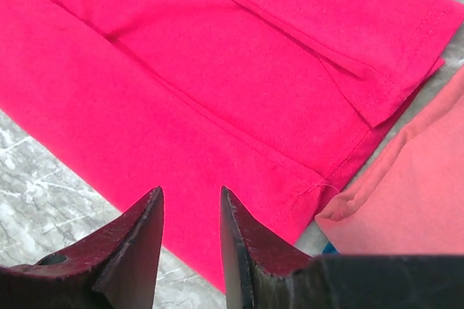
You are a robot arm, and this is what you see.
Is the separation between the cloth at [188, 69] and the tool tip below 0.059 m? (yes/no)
no
